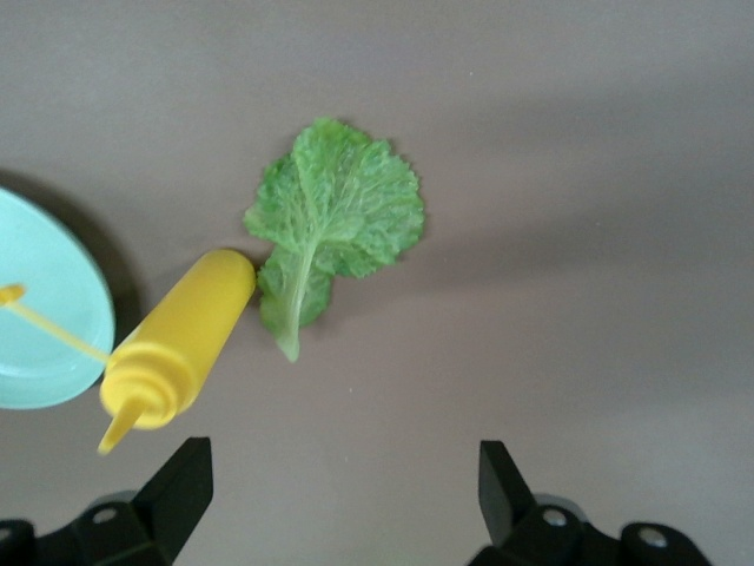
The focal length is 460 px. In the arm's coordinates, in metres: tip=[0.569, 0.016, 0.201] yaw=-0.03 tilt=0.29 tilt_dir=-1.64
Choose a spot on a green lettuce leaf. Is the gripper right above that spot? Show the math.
Green lettuce leaf: pixel (338, 206)
Where the gripper would land: (366, 259)
Error right in the image ≈ -0.017 m
Error up in the image ≈ 0.045 m
Image right, in the arm's axes = (cos(yaw), sin(yaw)) = (cos(-0.03), sin(-0.03)) = (1.000, -0.030)
Image up, in the arm's axes = (-sin(yaw), cos(yaw)) = (0.030, 1.000)
Move = error right * image right + error up * image up = -0.017 * (1.000, -0.030) + 0.045 * (0.030, 1.000) = (-0.016, 0.046) m
Target = tip + move = (0.569, 0.016) + (-0.016, 0.046) = (0.553, 0.062) m
Length of the move = sqrt((-0.016)^2 + 0.046^2) = 0.049 m
Lined up (within 0.02 m)? 0.049 >= 0.02, so no
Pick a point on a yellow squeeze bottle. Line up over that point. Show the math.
Yellow squeeze bottle: pixel (156, 372)
Where the gripper would land: (366, 259)
Error right in the image ≈ -0.098 m
Error up in the image ≈ -0.005 m
Image right, in the arm's axes = (cos(yaw), sin(yaw)) = (cos(-0.03), sin(-0.03)) = (1.000, -0.030)
Image up, in the arm's axes = (-sin(yaw), cos(yaw)) = (0.030, 1.000)
Move = error right * image right + error up * image up = -0.098 * (1.000, -0.030) + (-0.005) * (0.030, 1.000) = (-0.098, -0.002) m
Target = tip + move = (0.569, 0.016) + (-0.098, -0.002) = (0.471, 0.014) m
Length of the move = sqrt((-0.098)^2 + (-0.002)^2) = 0.098 m
Lined up before the move (within 0.02 m)? 0.098 >= 0.02, so no
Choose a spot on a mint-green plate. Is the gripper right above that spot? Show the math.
Mint-green plate: pixel (43, 372)
Where the gripper would land: (366, 259)
Error right in the image ≈ -0.278 m
Error up in the image ≈ -0.098 m
Image right, in the arm's axes = (cos(yaw), sin(yaw)) = (cos(-0.03), sin(-0.03)) = (1.000, -0.030)
Image up, in the arm's axes = (-sin(yaw), cos(yaw)) = (0.030, 1.000)
Move = error right * image right + error up * image up = -0.278 * (1.000, -0.030) + (-0.098) * (0.030, 1.000) = (-0.281, -0.090) m
Target = tip + move = (0.569, 0.016) + (-0.281, -0.090) = (0.288, -0.074) m
Length of the move = sqrt((-0.281)^2 + (-0.090)^2) = 0.295 m
Lined up (within 0.02 m)? 0.295 >= 0.02, so no
